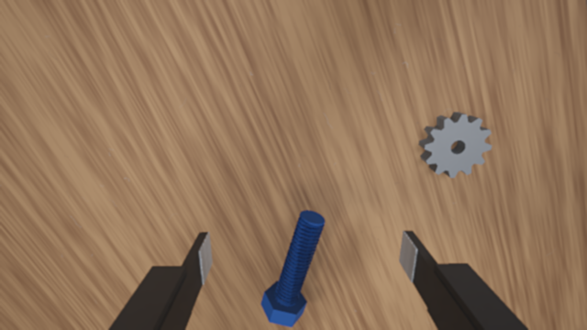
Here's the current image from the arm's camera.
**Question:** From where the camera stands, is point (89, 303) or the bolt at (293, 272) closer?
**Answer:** The bolt at (293, 272)

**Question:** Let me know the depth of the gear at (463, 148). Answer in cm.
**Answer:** Approx. 20.0 centimeters

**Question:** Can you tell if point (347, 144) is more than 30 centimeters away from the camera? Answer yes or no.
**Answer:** No

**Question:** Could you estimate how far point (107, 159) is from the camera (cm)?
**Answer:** Approx. 22.0 centimeters

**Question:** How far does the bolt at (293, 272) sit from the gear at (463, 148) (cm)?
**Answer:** Approx. 14.9 centimeters

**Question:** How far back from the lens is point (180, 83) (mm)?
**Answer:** Approx. 201 millimeters

